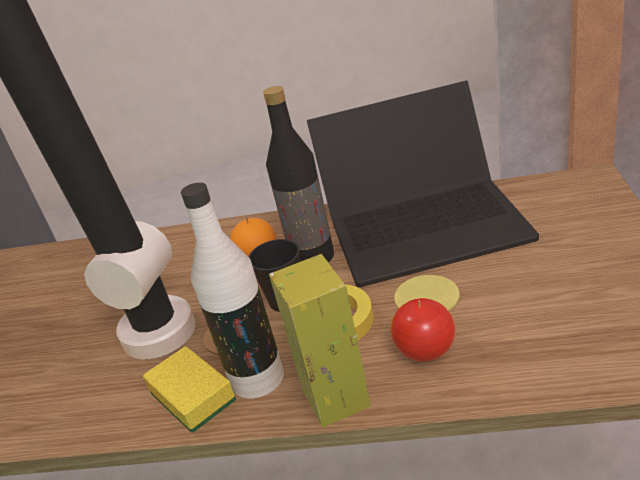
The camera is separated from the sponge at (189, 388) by 33.6 inches.
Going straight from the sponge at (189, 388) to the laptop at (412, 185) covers 21.9 inches.
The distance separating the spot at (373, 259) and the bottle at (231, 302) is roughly 13.3 inches.
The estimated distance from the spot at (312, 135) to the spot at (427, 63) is 88.3 inches.
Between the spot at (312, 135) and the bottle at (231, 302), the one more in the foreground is the bottle at (231, 302).
